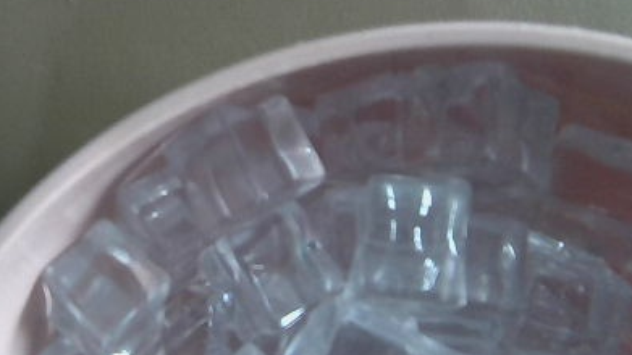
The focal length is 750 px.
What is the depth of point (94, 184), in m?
0.15
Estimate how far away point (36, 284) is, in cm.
16.4
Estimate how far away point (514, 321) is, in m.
0.16
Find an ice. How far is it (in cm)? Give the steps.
Position in the image: (109, 291)
Endpoints: (65, 252), (147, 343)
Apparent size = √((147 - 65)² + (343 - 252)²) = 122 px
True size ≈ 2.9 cm
Depth = focal length × true size / apparent size = 750 × 2.9 / 122 = 17.8 cm
